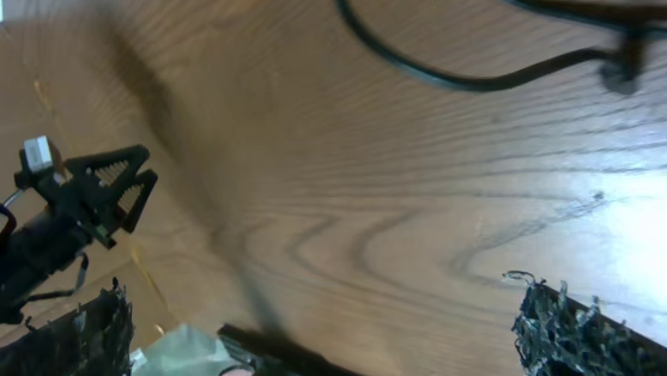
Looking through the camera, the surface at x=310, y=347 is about 49 centimeters away.
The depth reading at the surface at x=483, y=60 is 19 centimeters.
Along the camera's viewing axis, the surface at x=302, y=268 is 41 centimeters out.
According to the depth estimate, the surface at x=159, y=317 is 99 centimeters from the camera.
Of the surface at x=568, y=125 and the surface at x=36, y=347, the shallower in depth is the surface at x=36, y=347.
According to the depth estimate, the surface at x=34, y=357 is 7 centimeters from the camera.
